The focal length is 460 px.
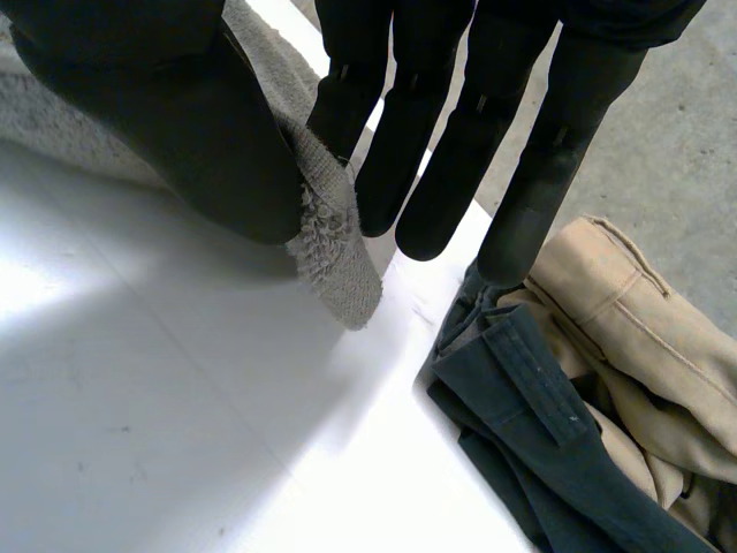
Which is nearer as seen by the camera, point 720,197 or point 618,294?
point 618,294

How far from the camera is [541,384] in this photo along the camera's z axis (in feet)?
0.64

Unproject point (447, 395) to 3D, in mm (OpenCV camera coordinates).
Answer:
(43, 64, 235)

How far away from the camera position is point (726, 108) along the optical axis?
0.51m

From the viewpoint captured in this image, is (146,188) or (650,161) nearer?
(146,188)

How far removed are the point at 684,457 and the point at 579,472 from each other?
0.05 m

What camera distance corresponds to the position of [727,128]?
0.51 meters

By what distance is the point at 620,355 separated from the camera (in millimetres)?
205

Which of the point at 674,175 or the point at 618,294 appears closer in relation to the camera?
the point at 618,294

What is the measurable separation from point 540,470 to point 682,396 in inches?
2.73

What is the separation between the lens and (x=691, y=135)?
524 mm

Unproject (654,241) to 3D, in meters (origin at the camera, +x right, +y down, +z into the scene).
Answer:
(0.367, -0.040, 0.570)

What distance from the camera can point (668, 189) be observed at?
1.798 feet

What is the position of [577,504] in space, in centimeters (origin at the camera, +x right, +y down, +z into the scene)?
(9.8, 10.6, 20.6)

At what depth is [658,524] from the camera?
0.20 meters

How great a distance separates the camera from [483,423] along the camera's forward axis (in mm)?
227

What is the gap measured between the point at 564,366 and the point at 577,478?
50mm

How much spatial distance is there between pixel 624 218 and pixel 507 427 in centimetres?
47.4

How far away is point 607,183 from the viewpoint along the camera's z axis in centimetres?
57.2

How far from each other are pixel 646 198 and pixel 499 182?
18.1 centimetres

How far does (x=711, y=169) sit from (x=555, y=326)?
1.508 ft
